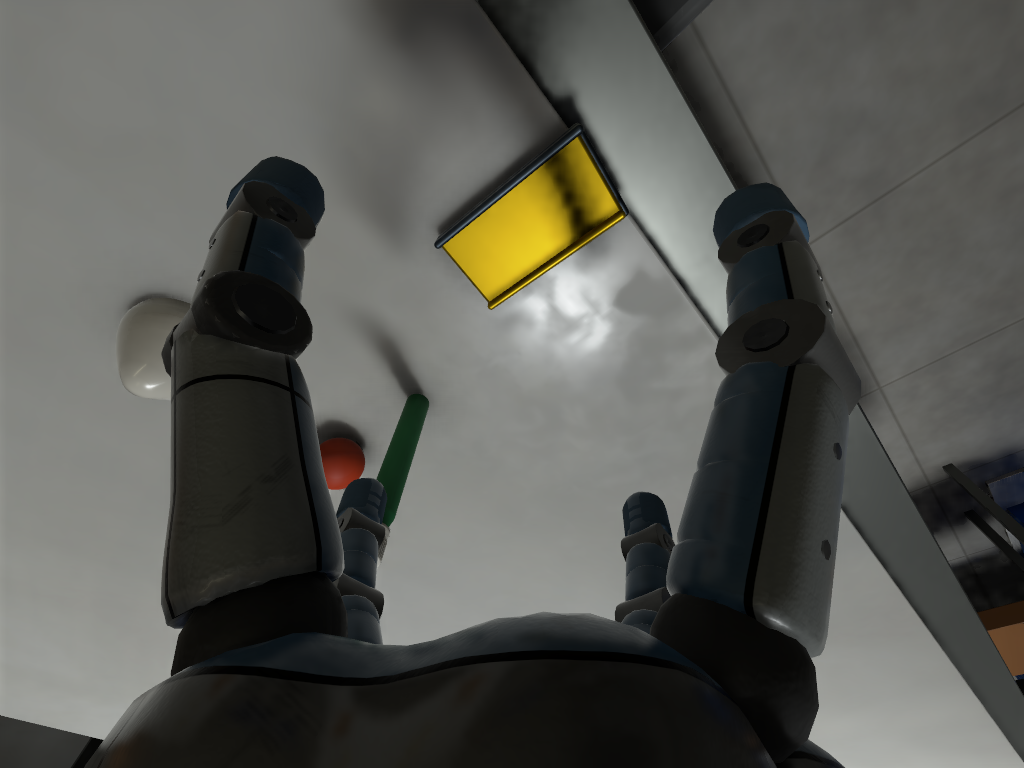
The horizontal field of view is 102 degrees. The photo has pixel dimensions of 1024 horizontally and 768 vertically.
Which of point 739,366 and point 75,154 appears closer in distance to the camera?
point 739,366

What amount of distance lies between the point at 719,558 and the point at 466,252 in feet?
0.657

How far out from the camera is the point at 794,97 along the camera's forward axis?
0.887 meters

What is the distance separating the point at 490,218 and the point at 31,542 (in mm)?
565

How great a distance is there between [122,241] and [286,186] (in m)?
0.236

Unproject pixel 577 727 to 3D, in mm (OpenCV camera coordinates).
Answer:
(4, 22, 26)

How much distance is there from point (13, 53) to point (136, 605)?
548mm

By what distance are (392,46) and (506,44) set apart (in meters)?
0.049

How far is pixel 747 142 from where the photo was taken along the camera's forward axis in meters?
0.938

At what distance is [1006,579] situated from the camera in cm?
190.5

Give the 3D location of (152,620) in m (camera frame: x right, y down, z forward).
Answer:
(-0.437, 0.288, 0.508)

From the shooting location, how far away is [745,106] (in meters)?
0.899

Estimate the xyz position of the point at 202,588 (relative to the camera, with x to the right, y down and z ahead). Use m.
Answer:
(-0.030, 0.020, 0.040)

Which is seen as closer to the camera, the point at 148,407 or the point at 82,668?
the point at 148,407

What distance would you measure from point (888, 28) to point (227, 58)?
1.206 metres

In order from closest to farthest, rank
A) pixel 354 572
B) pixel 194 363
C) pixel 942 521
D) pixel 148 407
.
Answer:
pixel 194 363
pixel 354 572
pixel 148 407
pixel 942 521

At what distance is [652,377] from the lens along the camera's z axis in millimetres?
277

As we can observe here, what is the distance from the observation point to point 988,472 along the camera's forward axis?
4.967 feet

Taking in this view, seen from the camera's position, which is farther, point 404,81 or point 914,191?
point 914,191

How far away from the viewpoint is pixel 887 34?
824 millimetres

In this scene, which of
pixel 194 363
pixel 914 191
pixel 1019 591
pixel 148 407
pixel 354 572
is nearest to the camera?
pixel 194 363

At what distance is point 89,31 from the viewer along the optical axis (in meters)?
0.181

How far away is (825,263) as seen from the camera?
3.579 feet
